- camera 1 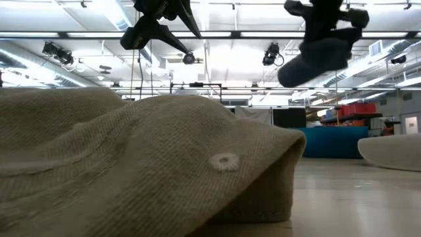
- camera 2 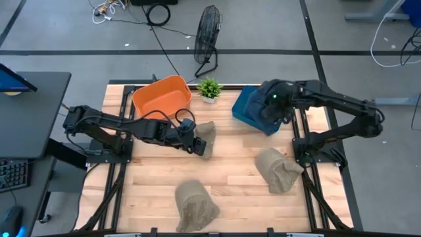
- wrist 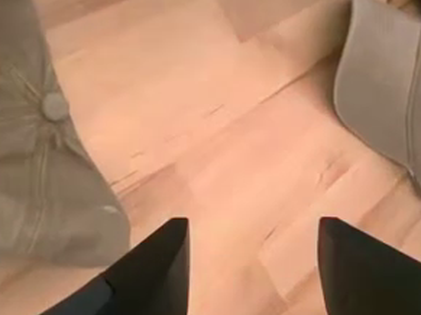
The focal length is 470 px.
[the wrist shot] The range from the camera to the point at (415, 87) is 40.6 cm.
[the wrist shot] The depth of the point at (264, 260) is 34.9 cm.
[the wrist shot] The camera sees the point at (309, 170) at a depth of 38.6 cm.
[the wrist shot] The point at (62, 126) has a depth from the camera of 28.5 cm.
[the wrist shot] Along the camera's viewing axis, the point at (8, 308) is 25.4 cm out.
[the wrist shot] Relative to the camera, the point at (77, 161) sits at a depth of 28.5 cm.
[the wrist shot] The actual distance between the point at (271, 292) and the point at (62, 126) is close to 19.1 cm.
